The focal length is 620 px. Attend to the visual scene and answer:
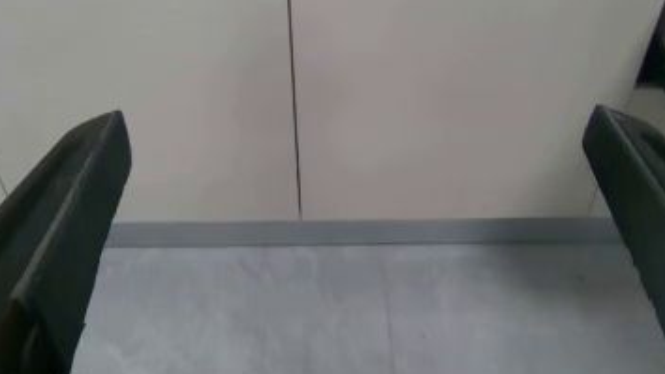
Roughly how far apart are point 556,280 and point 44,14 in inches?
32.44

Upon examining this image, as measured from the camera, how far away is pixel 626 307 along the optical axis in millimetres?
941

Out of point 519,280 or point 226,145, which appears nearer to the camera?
point 226,145

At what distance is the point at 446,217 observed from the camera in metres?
0.917

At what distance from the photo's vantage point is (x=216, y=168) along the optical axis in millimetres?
849

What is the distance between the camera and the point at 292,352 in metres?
0.922

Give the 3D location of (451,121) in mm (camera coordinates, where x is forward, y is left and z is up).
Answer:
(787, -152, 85)

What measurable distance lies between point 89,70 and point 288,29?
252mm

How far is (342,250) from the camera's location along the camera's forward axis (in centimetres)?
103.9

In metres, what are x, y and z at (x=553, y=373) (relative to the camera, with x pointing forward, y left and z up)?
(0.879, -0.310, -0.261)

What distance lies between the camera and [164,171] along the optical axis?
0.854 meters

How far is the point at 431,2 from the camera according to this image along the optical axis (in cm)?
66.6

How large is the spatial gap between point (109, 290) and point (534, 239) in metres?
0.709

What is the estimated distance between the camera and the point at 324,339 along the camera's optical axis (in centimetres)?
93.3

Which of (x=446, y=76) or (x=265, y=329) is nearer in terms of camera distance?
(x=446, y=76)

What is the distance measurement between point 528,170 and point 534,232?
20.9 centimetres

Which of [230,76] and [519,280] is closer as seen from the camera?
[230,76]

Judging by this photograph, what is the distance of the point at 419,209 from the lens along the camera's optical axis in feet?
2.973

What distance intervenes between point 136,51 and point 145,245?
17.27 inches

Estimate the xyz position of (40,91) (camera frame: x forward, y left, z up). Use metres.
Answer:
(0.754, 0.369, 0.121)

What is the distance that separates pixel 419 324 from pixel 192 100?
1.568 ft
